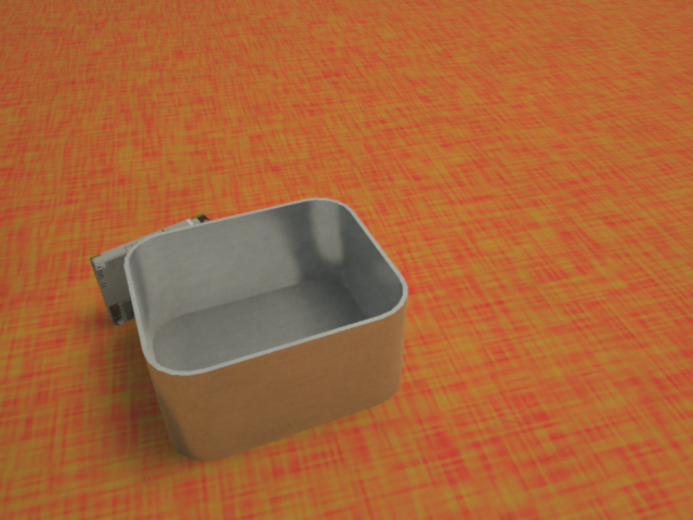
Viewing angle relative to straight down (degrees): 51
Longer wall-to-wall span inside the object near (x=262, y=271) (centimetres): 9.6
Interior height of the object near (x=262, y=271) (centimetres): 4.8
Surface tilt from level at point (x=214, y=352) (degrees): 0
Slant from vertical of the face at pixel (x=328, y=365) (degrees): 0
